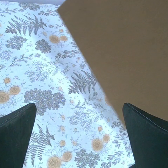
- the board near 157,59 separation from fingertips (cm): 23.6
